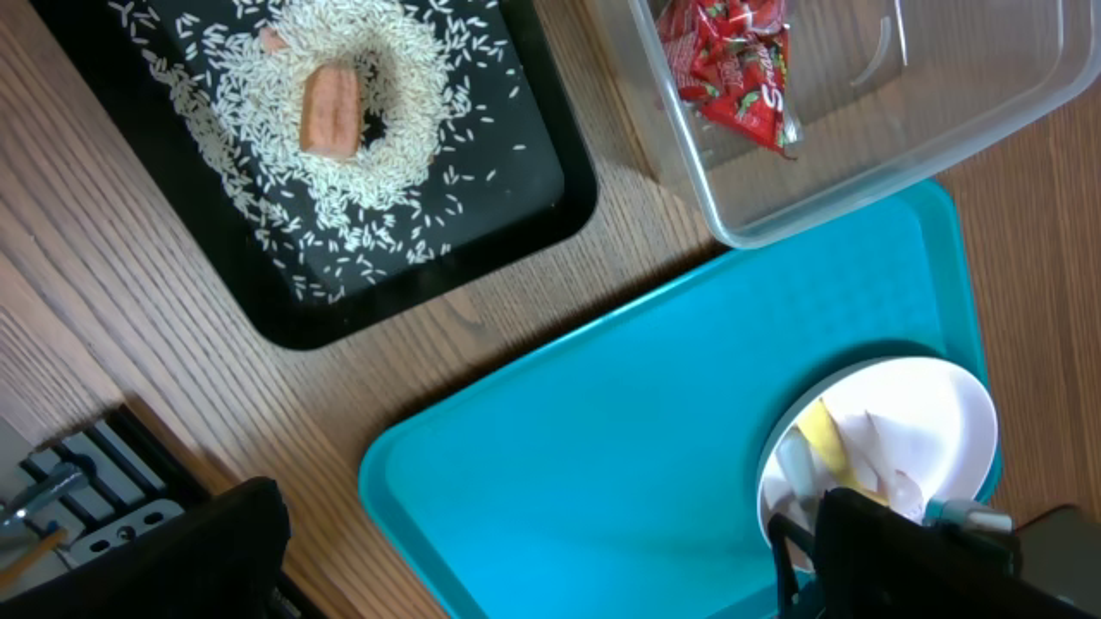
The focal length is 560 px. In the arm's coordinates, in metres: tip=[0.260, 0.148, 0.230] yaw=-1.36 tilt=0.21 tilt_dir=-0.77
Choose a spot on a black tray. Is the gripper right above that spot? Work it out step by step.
Black tray: pixel (518, 220)
Going straight down, the gripper lands at: (479, 232)
Gap right in the picture ≈ 0.022 m
Gap up in the picture ≈ 0.007 m
Picture right, in the arm's axes = (cos(yaw), sin(yaw)) = (cos(-1.36), sin(-1.36)) = (0.209, -0.978)
Picture up, in the arm's axes = (-sin(yaw), cos(yaw)) = (0.978, 0.209)
Move = gap right × picture right + gap up × picture up = 0.022 × (0.209, -0.978) + 0.007 × (0.978, 0.209) = (0.011, -0.020) m
Goal = tip + move = (0.260, 0.148) + (0.011, -0.020) = (0.271, 0.128) m
Length of the move = √(0.011² + (-0.020)²) = 0.023 m
Lined up (within 0.02 m)? 0.023 ≥ 0.02, so no
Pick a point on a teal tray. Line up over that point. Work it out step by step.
Teal tray: pixel (559, 490)
Going straight down, the gripper lands at: (479, 232)
Gap right in the picture ≈ 0.049 m
Gap up in the picture ≈ -0.180 m
Picture right, in the arm's axes = (cos(yaw), sin(yaw)) = (cos(-1.36), sin(-1.36)) = (0.209, -0.978)
Picture up, in the arm's axes = (-sin(yaw), cos(yaw)) = (0.978, 0.209)
Move = gap right × picture right + gap up × picture up = 0.049 × (0.209, -0.978) + (-0.180) × (0.978, 0.209) = (-0.166, -0.086) m
Goal = tip + move = (0.260, 0.148) + (-0.166, -0.086) = (0.094, 0.062) m
Length of the move = √((-0.166)² + (-0.086)²) = 0.187 m
Lined up already (within 0.02 m)? 0.187 ≥ 0.02, so no
